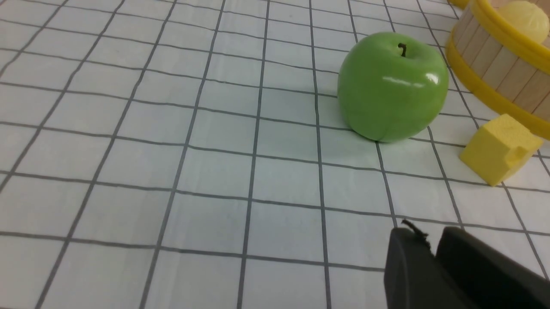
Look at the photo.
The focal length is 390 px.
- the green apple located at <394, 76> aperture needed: 3.0 inches
